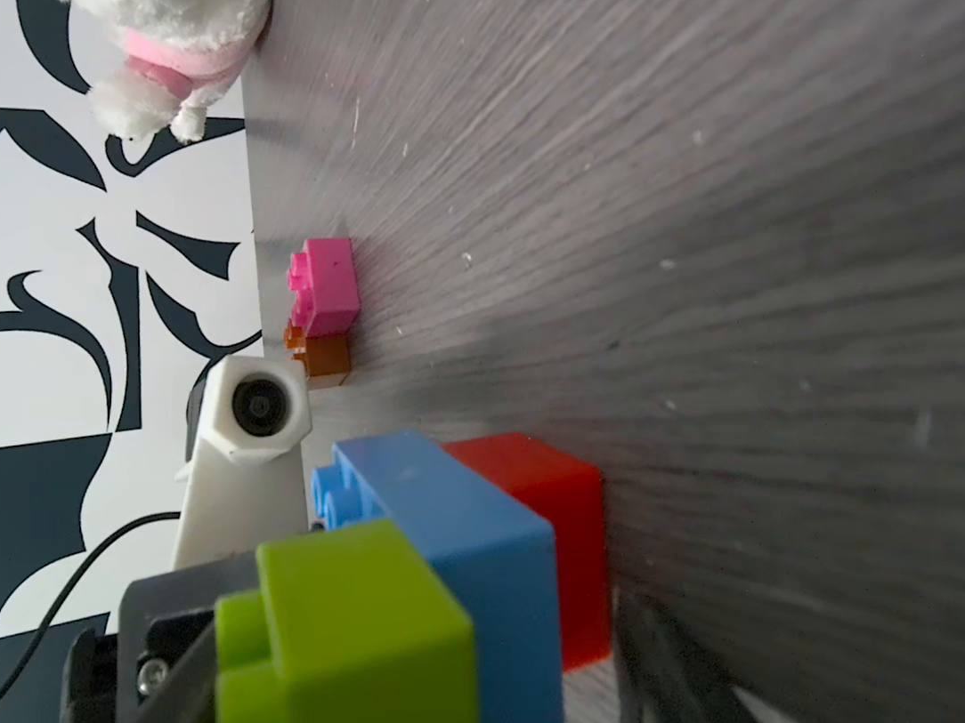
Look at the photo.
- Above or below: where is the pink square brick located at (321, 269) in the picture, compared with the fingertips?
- The pink square brick located at (321, 269) appears above the fingertips in the picture.
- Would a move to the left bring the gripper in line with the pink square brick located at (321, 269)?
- yes
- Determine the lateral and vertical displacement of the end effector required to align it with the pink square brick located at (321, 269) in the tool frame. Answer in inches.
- It's 2.4 inches left and 0.8 inches down.
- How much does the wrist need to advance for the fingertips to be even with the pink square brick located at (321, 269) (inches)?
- Still 6.4 inches.
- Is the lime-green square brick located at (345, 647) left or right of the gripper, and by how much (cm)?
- 1.3 centimeters left.
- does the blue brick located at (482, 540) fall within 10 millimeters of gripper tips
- no
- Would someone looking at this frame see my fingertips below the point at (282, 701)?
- No.
